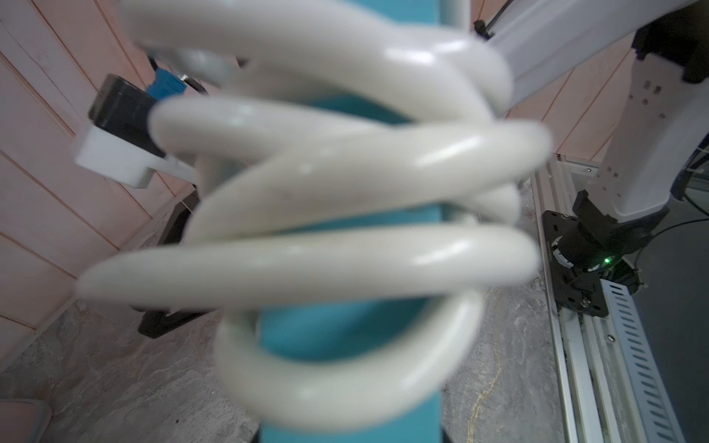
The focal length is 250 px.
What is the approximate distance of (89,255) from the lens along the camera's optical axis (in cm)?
40.6

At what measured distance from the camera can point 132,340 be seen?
355 millimetres

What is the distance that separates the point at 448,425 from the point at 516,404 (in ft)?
0.313

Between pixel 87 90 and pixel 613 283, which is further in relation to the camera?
pixel 613 283

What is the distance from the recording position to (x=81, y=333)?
0.360m

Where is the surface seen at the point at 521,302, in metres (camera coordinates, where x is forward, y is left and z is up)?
(0.395, -0.276, -0.114)

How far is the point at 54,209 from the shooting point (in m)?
0.358

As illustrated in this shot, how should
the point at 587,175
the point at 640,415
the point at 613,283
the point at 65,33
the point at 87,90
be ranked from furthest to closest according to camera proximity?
the point at 587,175
the point at 613,283
the point at 87,90
the point at 65,33
the point at 640,415

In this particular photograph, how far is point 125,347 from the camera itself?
0.349 meters

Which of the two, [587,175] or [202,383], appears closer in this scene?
[202,383]

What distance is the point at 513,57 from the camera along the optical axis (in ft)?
0.600

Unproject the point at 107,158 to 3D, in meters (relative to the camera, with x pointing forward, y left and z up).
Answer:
(0.133, 0.129, 0.034)

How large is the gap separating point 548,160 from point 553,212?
0.190 meters

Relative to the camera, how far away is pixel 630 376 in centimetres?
33.6

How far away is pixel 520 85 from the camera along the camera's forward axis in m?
0.193

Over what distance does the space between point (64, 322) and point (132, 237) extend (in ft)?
0.493

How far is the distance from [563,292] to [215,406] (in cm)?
53.2

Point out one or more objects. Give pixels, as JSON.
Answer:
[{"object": "blue strip", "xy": [345, 334]}]
